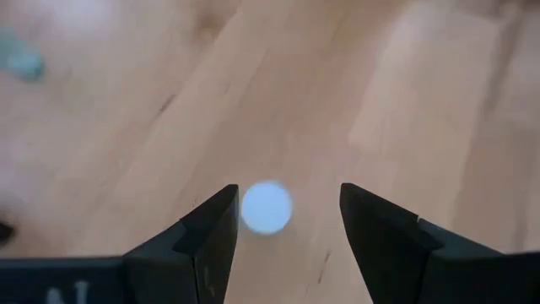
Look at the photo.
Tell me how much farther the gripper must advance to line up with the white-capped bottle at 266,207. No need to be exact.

3 cm

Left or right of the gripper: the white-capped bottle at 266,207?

Left

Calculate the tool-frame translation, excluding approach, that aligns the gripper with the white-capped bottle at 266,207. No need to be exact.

1 cm to the left, 2 cm down

